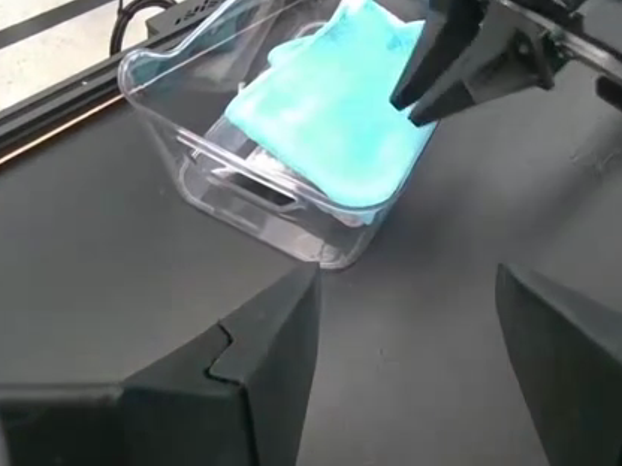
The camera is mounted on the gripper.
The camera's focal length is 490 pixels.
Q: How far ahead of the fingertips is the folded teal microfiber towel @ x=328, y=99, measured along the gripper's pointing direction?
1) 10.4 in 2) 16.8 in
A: 1)
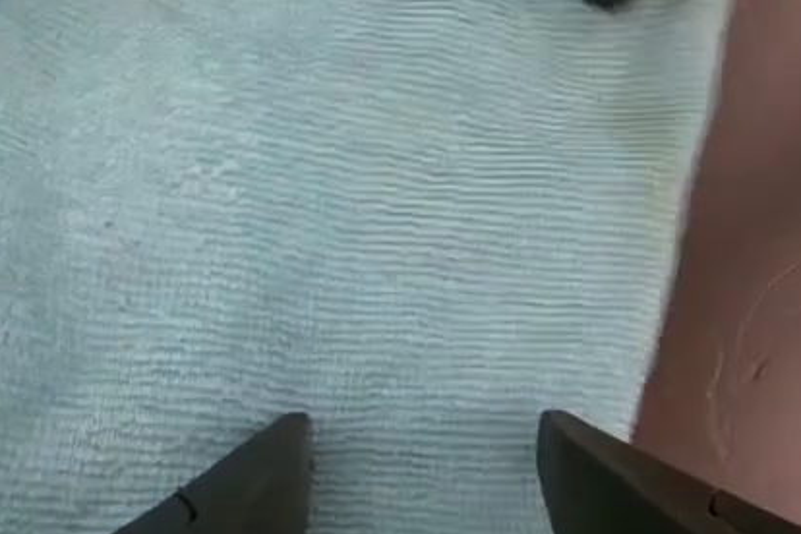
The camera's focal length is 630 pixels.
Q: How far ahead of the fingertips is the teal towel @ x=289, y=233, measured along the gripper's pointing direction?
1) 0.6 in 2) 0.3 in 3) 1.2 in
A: 3)
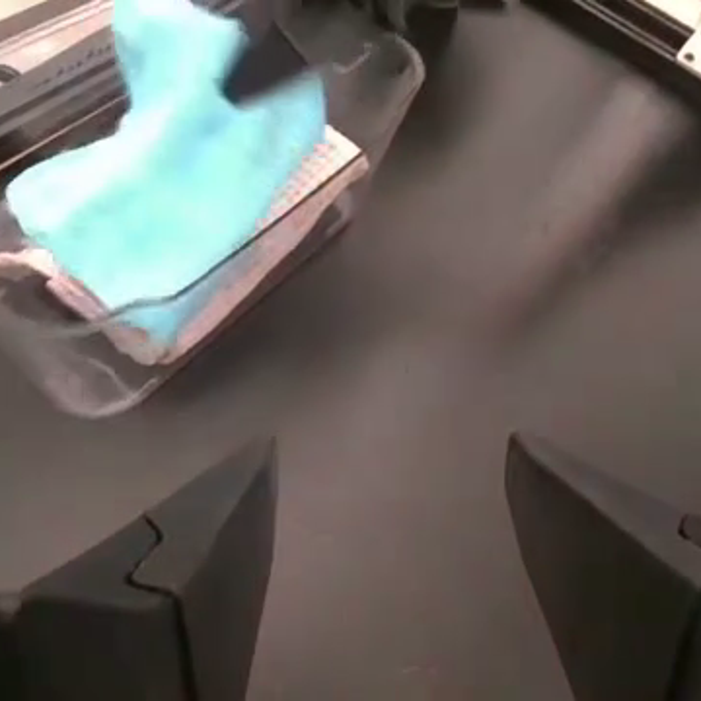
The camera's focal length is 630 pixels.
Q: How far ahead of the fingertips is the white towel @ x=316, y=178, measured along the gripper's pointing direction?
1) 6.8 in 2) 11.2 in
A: 2)
